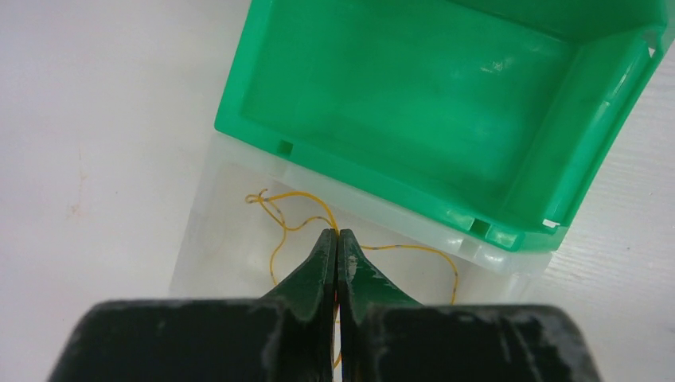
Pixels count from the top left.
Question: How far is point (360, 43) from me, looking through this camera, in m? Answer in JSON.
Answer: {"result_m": 0.211}

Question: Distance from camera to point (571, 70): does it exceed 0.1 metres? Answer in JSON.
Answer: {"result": true}

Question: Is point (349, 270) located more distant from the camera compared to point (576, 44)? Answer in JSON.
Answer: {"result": false}

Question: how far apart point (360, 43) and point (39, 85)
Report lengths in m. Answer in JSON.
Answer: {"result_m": 0.245}

